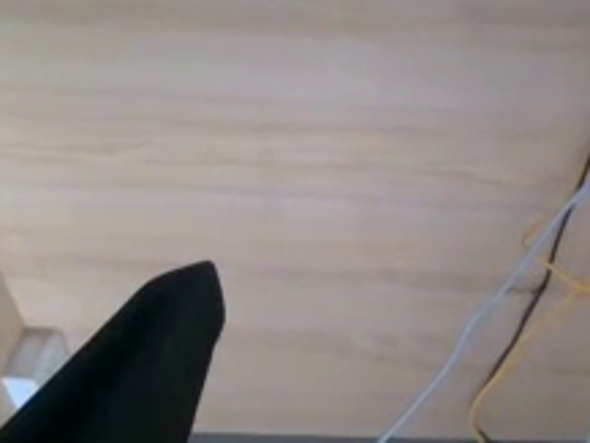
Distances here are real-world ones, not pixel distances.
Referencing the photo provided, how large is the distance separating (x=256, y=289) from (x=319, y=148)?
0.24m

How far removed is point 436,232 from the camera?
1082 mm

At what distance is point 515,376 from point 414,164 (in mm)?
367

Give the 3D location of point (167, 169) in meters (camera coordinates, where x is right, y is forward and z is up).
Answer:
(-0.132, 1.093, 0.053)

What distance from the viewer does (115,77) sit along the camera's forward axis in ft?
3.38

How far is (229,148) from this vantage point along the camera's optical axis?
3.477 ft

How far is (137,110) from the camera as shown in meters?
1.05

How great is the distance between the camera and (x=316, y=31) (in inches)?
37.38

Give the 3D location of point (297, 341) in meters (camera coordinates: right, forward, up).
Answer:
(0.007, 1.243, -0.160)

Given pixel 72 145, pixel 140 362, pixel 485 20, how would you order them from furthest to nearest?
pixel 72 145
pixel 485 20
pixel 140 362

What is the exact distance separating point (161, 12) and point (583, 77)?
16.38 inches

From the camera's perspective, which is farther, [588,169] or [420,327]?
[420,327]

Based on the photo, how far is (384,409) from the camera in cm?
130.9

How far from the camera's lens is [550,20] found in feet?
2.91

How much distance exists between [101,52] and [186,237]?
242 millimetres

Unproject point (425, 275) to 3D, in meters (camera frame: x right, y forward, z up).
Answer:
(0.161, 1.129, -0.067)

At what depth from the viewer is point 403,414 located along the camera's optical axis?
4.275 feet

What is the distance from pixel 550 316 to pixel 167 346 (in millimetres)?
1072

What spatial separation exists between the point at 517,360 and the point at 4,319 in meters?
0.64

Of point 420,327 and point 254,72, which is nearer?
point 254,72

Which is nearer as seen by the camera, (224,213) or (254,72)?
(254,72)

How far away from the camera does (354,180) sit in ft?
3.47

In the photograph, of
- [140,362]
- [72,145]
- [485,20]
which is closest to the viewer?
[140,362]
